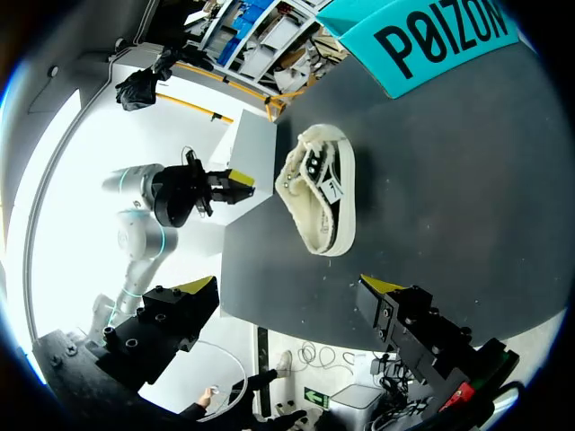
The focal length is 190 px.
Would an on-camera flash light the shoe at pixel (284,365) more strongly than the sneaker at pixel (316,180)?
no
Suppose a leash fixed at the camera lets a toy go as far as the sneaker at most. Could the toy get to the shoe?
no
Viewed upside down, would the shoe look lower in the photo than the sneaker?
no
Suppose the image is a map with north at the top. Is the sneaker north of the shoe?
yes
